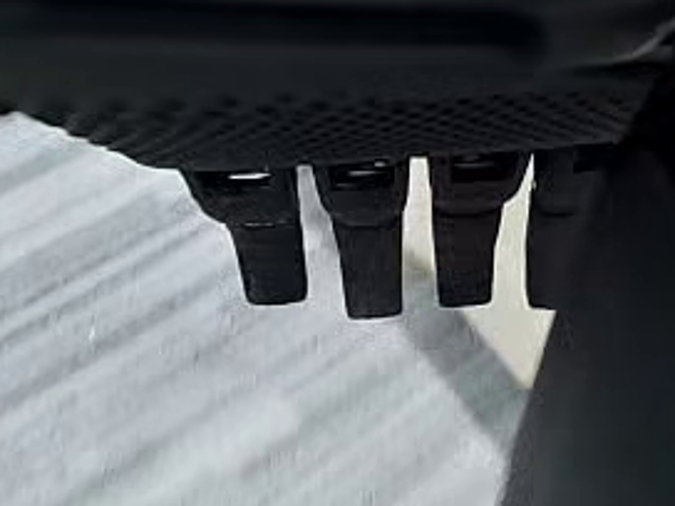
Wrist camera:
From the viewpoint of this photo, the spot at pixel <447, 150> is 8cm away.
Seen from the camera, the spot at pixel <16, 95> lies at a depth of 7cm.
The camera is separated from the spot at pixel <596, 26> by 6cm.
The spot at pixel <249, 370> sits 72cm from the camera.
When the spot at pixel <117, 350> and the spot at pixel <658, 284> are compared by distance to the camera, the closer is the spot at pixel <658, 284>.
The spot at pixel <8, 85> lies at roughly 7cm from the camera.
